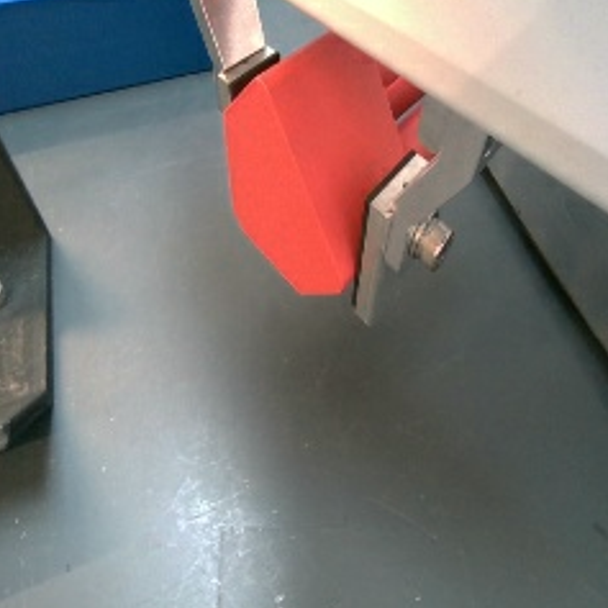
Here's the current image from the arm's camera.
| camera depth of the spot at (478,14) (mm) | 63 |
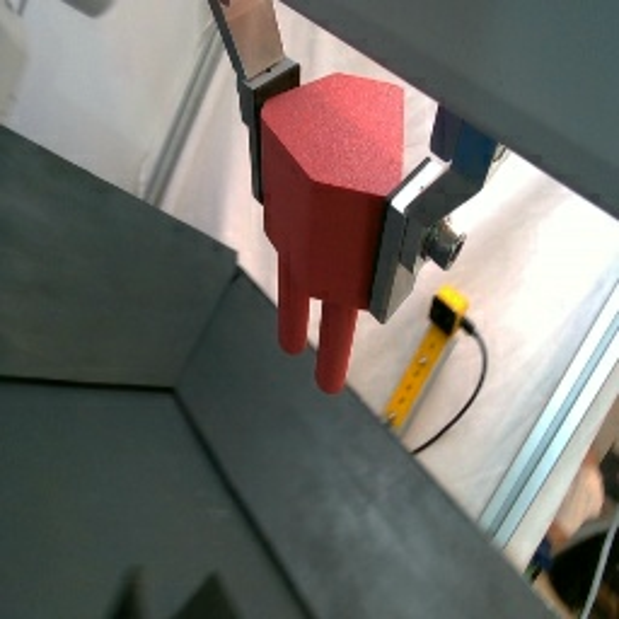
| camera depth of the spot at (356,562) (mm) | 439 |
